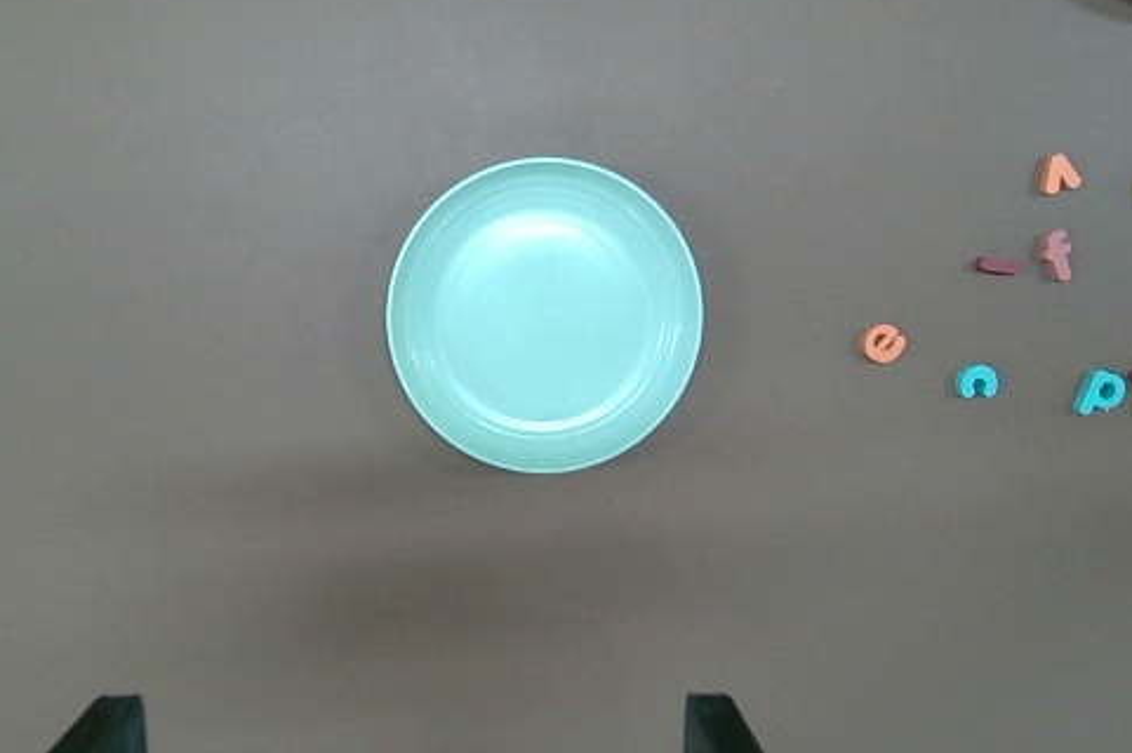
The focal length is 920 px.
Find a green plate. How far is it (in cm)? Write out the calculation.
Position in the image: (544, 311)
Edges: (434, 205), (656, 426)
Size in pixels = sqrt((656 - 434)^2 + (426 - 205)^2) = 313 px
Actual size ≈ 19.7 cm
Depth = focal length * actual size / size in pixels = 920 * 19.7 / 313 = 57.9 cm
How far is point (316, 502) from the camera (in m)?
0.608
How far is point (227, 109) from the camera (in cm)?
57.2
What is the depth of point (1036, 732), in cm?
63.9
